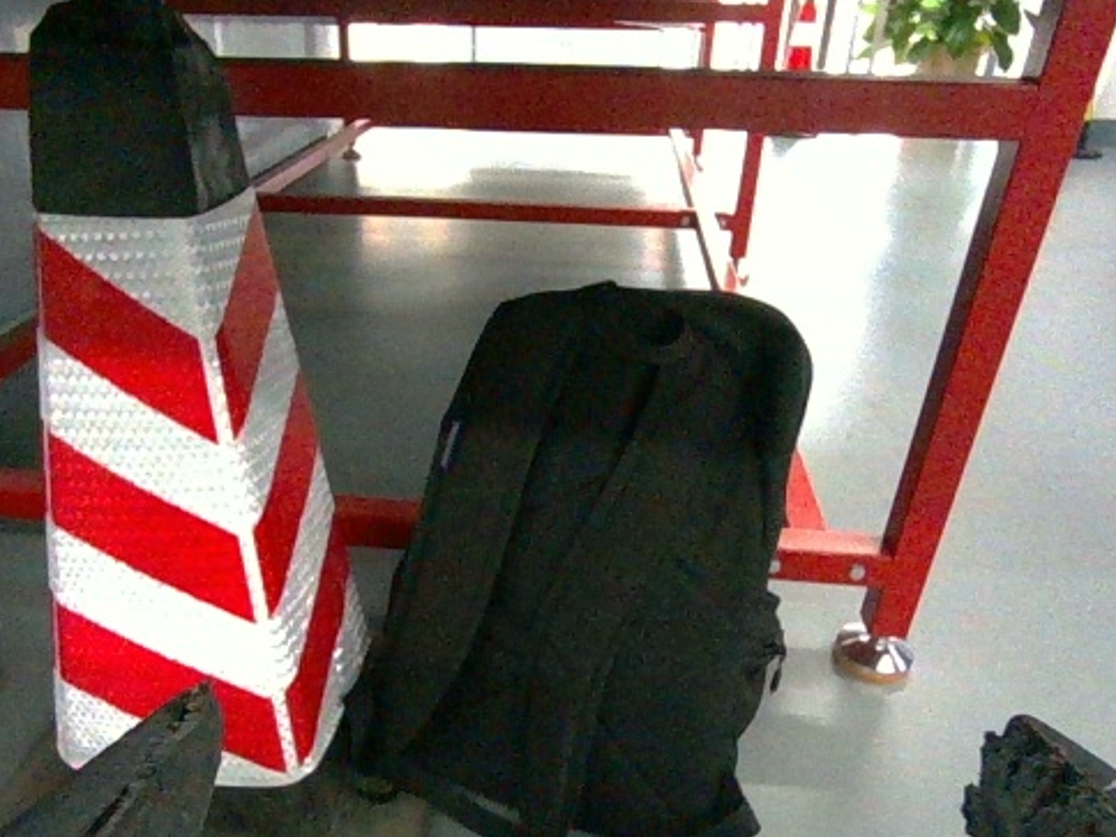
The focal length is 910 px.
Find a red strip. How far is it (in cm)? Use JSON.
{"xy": [93, 321], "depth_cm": 55.4}
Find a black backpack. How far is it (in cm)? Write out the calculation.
Position in the image: (561, 688)
Opposite edges: (402, 562), (775, 614)
Size in pixels = sqrt((775 - 402)**2 + (614 - 562)**2) = 377 px
Actual size ~ 29.2 cm
Depth = focal length * actual size / size in pixels = 910 * 29.2 / 377 = 70.5 cm
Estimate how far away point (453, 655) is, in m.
0.69
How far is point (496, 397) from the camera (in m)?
0.67
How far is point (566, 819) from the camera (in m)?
0.72
